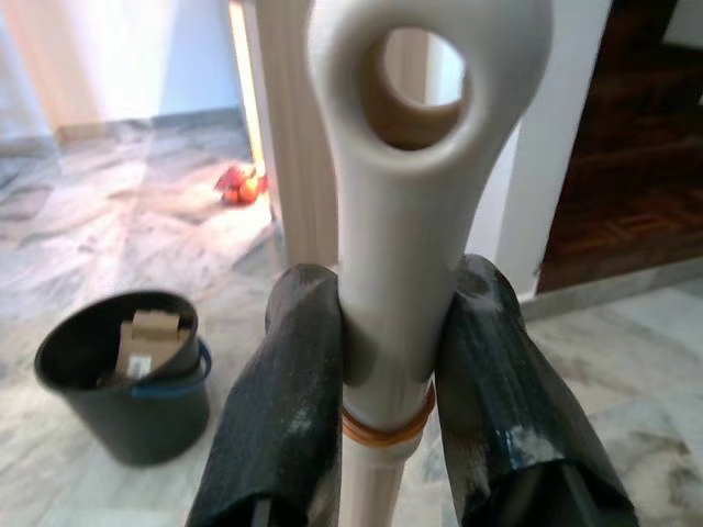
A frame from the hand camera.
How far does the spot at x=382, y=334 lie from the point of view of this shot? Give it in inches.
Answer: 3.1 inches
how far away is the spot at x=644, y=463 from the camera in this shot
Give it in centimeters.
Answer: 87.8 centimeters
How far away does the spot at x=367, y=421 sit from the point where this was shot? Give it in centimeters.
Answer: 9.8 centimeters
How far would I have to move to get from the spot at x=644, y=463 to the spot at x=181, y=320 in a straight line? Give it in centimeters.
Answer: 96.6 centimeters
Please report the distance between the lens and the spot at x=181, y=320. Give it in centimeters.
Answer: 92.8 centimeters
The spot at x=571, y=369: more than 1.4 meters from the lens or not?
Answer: Nope
